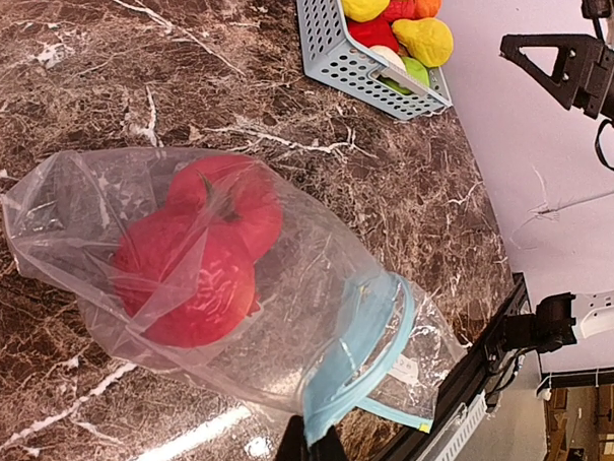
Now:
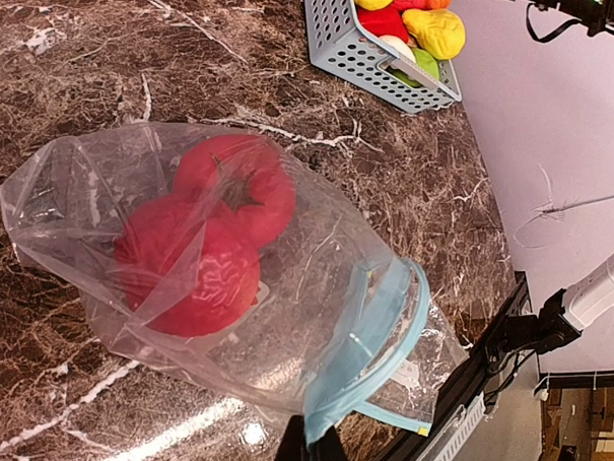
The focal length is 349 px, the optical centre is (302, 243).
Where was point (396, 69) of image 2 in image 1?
[387, 78]
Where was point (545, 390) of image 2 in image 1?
[548, 390]
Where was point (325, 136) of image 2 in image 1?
[320, 143]
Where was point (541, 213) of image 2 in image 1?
[536, 214]
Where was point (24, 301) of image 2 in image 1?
[38, 297]
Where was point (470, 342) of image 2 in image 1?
[469, 341]
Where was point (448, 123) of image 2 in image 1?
[440, 129]
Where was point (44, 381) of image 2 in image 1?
[55, 374]
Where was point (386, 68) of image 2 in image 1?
[377, 77]
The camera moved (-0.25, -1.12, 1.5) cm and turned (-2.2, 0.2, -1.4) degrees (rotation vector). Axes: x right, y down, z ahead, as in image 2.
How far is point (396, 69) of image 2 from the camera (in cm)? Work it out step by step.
In image 1: (387, 78)
Lens distortion: too large to triangulate
Depth: about 35.4 cm
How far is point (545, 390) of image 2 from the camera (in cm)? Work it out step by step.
In image 1: (548, 390)
Lens distortion: too large to triangulate
Depth: about 66.4 cm
